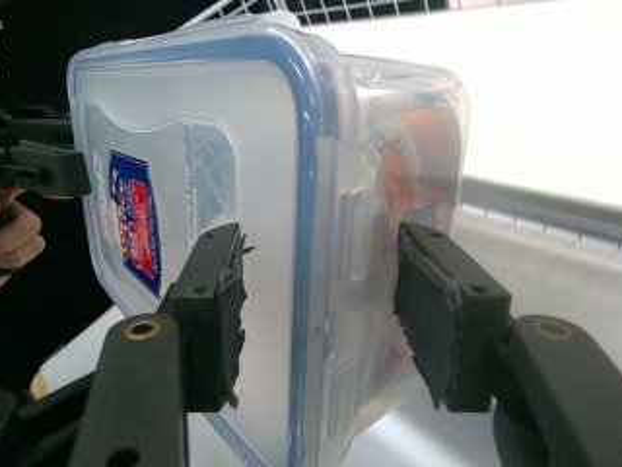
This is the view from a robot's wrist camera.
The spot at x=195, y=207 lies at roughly 159 millimeters from the camera.
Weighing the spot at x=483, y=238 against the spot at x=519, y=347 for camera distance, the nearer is the spot at x=519, y=347.
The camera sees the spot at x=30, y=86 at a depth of 973 millimeters.
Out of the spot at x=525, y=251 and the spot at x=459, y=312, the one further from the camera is the spot at x=525, y=251.
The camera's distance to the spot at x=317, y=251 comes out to 90 millimeters.
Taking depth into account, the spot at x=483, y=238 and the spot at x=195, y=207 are 294 millimeters apart.
